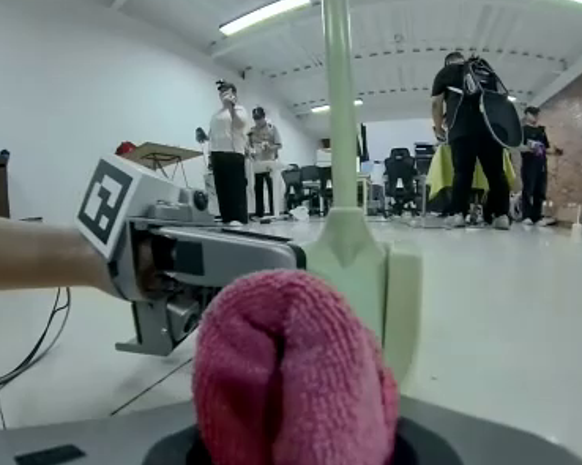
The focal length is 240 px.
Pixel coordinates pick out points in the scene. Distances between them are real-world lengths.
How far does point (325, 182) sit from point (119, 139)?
3223 millimetres

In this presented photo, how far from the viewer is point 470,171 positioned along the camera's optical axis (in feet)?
5.178

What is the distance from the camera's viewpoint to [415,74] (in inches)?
162.83

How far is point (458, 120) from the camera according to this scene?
1.567m

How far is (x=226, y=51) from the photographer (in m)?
3.326

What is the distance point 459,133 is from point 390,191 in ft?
7.879

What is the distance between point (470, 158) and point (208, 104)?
3573 mm

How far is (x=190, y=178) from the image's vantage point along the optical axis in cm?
321.1

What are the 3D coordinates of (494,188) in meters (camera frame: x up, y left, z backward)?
(0.416, -1.644, -1.573)

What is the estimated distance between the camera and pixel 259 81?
4526mm

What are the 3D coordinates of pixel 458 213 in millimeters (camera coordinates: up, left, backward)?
(187, -1334, -1670)

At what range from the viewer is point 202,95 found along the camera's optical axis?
11.094ft

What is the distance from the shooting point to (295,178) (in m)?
5.112

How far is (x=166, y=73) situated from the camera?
2.781m

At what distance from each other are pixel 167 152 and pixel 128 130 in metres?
1.027

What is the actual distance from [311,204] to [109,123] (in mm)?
4047

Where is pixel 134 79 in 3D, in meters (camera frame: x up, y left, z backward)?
(1.870, 1.857, -2.399)
